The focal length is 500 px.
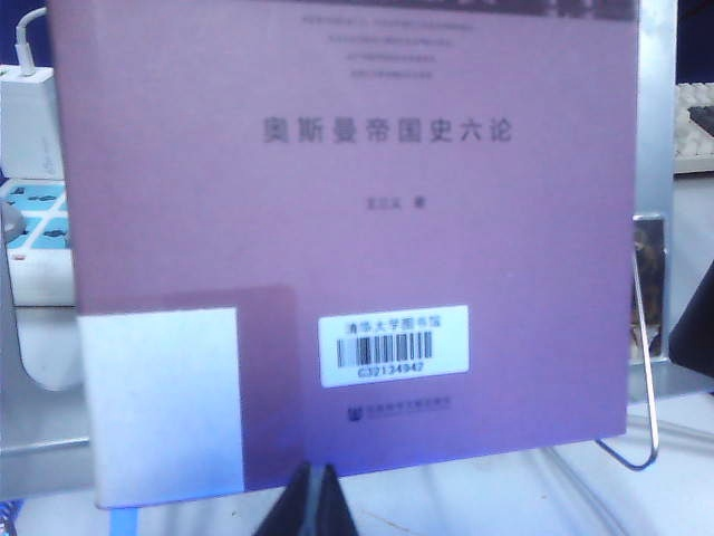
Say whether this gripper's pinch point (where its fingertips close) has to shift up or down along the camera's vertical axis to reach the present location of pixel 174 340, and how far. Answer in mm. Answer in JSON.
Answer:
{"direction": "up", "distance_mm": 21}

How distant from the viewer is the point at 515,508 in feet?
0.749

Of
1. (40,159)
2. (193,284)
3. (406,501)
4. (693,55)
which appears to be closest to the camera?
(193,284)

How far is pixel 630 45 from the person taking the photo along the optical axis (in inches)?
5.48

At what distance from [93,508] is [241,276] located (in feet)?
0.568

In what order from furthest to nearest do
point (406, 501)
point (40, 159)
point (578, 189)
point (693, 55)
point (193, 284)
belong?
point (693, 55) → point (40, 159) → point (406, 501) → point (578, 189) → point (193, 284)

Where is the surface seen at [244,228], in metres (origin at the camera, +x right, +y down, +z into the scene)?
(-0.029, -0.010, 0.121)

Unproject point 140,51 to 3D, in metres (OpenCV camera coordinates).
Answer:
(-0.049, -0.047, 0.111)

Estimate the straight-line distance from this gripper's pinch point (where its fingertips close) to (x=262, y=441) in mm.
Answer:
37

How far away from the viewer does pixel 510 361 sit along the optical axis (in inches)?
5.64

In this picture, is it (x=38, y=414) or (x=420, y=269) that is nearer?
(x=420, y=269)

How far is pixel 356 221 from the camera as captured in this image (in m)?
0.127

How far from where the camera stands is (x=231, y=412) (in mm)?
125

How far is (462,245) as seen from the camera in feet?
0.443

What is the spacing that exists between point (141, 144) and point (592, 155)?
11.7cm

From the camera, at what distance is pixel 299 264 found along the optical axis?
12.5cm

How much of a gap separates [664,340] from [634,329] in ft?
0.063

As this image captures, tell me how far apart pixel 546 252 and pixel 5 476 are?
17.3cm

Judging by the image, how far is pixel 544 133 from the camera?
137 millimetres

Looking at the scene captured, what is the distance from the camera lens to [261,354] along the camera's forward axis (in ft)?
0.410

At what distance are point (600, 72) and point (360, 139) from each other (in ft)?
0.229

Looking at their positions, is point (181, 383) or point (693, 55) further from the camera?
point (693, 55)

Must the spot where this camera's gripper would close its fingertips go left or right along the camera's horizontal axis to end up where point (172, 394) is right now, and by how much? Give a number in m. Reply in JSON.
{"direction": "left", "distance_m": 0.037}

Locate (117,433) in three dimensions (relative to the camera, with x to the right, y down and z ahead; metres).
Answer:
(-0.058, 0.039, 0.119)

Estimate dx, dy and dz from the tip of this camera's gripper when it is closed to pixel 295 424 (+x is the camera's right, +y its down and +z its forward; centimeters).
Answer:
(-0.9, 0.2, 3.4)

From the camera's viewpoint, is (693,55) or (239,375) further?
(693,55)
